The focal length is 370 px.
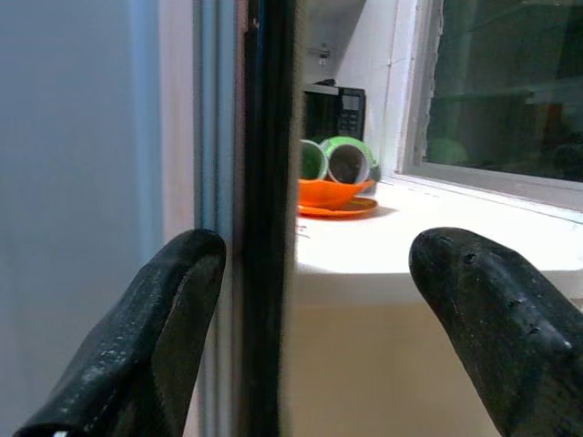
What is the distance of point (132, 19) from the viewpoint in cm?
9.8

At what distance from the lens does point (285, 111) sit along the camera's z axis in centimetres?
9.7

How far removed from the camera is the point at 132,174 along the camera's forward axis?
0.355 ft

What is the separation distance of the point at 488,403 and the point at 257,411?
72mm

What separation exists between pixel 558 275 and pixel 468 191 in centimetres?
30.4

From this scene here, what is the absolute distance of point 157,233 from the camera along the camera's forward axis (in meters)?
0.11

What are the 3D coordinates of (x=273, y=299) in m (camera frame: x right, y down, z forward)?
(-0.005, 0.025, 0.109)

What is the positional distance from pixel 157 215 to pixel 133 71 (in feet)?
0.14

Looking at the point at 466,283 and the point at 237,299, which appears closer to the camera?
the point at 466,283

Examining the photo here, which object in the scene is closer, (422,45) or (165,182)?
(165,182)

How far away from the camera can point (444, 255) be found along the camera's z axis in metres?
0.08

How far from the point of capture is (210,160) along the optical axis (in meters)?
0.10

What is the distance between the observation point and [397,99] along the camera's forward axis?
87.5 cm

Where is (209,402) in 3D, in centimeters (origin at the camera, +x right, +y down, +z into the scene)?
(-2.6, 6.0, 11.7)

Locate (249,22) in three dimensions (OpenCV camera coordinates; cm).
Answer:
(-1.1, -4.8, 9.0)

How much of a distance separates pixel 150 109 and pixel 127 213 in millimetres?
31

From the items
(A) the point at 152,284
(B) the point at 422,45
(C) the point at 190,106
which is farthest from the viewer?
(B) the point at 422,45

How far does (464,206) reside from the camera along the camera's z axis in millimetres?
660

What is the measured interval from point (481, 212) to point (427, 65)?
16.06 inches

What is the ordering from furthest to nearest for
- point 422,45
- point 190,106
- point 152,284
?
point 422,45, point 190,106, point 152,284

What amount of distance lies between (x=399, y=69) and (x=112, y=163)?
88.2 cm

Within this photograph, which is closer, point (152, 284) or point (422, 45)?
point (152, 284)

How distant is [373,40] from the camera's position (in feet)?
3.17
